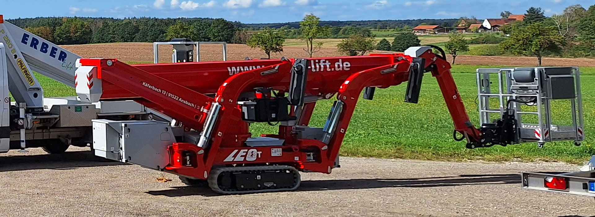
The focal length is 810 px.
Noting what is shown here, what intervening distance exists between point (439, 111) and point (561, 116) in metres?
6.05

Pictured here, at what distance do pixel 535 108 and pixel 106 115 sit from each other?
8568 mm

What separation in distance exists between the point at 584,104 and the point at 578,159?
63.3 ft

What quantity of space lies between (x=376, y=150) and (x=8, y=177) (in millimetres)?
7370

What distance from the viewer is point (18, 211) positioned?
990 cm

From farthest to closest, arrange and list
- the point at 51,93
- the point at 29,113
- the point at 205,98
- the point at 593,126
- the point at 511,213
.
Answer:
the point at 51,93 > the point at 593,126 > the point at 29,113 > the point at 205,98 > the point at 511,213

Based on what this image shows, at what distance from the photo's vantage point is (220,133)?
445 inches

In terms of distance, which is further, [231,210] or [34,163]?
[34,163]

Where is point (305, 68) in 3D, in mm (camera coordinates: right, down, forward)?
(109, -568, 11656)

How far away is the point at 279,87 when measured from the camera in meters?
12.0

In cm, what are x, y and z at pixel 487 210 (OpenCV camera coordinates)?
(234, 126, 1000)

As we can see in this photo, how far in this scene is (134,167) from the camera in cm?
1437

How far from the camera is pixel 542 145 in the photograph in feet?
41.5

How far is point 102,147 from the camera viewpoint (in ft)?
37.3

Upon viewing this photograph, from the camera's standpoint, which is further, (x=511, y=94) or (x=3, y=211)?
(x=511, y=94)

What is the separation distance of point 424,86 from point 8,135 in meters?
39.4

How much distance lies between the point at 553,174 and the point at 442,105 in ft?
83.3

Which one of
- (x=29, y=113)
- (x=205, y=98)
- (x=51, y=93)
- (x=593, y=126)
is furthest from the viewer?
(x=51, y=93)

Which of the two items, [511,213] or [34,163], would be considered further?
[34,163]

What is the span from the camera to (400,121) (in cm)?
2405

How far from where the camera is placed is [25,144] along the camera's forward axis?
48.0ft

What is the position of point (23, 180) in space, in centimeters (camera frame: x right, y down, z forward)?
(-432, 114, 1280)

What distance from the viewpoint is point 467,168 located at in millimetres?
14438
